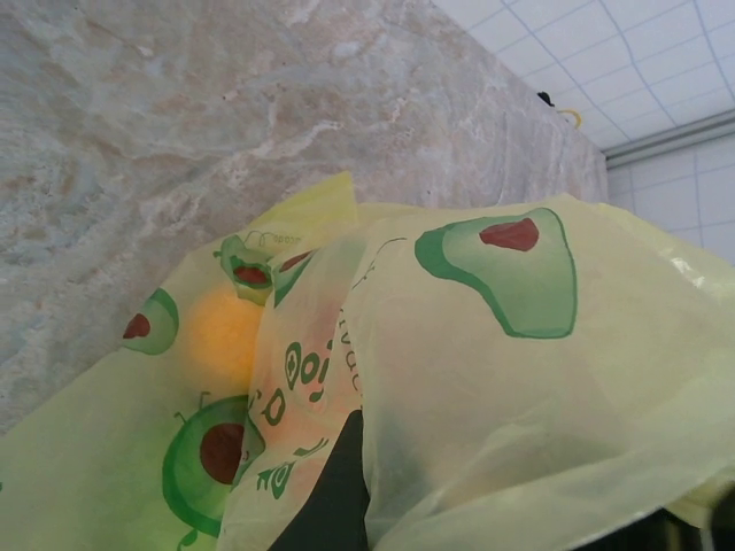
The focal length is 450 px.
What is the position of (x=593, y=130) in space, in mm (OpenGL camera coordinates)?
(390, 253, -766)

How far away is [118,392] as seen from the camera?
211mm

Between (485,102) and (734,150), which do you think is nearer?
(485,102)

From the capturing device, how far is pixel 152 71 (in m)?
0.261

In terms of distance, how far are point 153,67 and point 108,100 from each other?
0.037 meters

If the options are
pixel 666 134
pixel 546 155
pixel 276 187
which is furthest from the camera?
pixel 666 134

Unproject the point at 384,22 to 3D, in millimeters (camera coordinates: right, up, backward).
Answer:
(17, 237, -416)

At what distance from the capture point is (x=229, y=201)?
284 millimetres

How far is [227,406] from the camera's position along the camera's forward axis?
224mm

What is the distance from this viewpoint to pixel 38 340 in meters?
0.208

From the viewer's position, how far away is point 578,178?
0.693 metres

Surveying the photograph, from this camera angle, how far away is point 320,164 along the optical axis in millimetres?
341

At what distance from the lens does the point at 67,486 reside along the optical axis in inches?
7.53

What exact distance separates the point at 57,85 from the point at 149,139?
4.8 centimetres

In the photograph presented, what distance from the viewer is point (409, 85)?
42.9 cm

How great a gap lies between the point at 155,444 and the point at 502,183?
1.482 feet

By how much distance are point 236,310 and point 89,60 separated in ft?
0.512

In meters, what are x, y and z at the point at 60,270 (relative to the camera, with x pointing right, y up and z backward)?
(-0.149, 0.004, -0.217)

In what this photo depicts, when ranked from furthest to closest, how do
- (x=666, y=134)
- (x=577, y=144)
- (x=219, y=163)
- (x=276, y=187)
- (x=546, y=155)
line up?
(x=666, y=134), (x=577, y=144), (x=546, y=155), (x=276, y=187), (x=219, y=163)

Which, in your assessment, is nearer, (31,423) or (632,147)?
(31,423)

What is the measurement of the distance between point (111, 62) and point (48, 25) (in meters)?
0.030

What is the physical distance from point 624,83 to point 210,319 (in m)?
0.683
